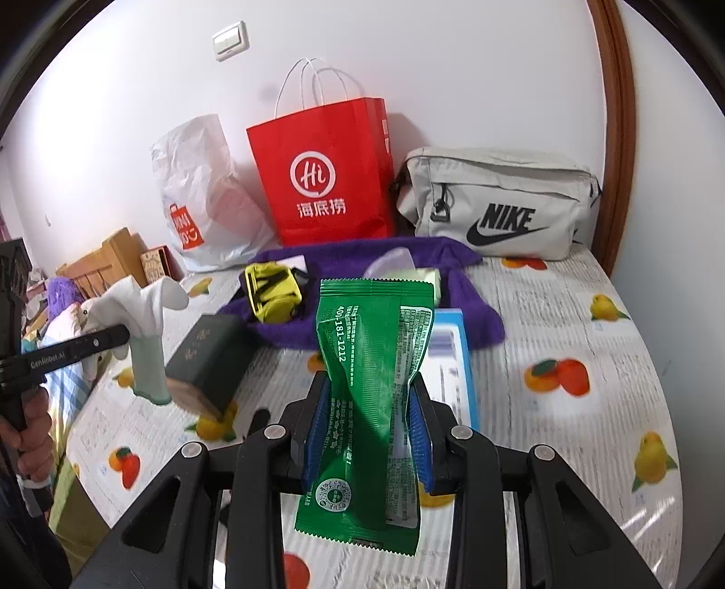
> Of the two, the point at <298, 98> and the point at <587, 290>, which one is farther back?
[A] the point at <298, 98>
[B] the point at <587, 290>
A
> What's the camera depth reading for the point at <229, 329>?
[A] 7 centimeters
[B] 30 centimeters
[C] 14 centimeters
[D] 3 centimeters
B
> Next: the point at <184, 167> or the point at <369, 449>, which is closer to the camera?
[A] the point at <369, 449>
[B] the point at <184, 167>
A
> Let me check the distance from the point at <298, 98> to the point at <427, 259>.
[A] 61 centimeters
[B] 30 centimeters
[C] 21 centimeters
[D] 43 centimeters
D
> what depth is the point at <355, 446> at
[A] 10 centimeters
[B] 5 centimeters
A
> So how far away from us is the point at <427, 259> in this picture?
[A] 44 centimeters
[B] 25 centimeters
A
